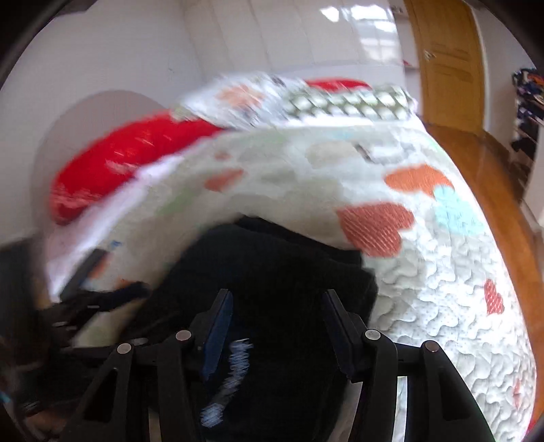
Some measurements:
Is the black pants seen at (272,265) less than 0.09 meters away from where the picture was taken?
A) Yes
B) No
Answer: B
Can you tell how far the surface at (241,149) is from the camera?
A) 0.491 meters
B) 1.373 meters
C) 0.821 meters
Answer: A
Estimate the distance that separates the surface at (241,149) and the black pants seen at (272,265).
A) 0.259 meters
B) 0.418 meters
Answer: B
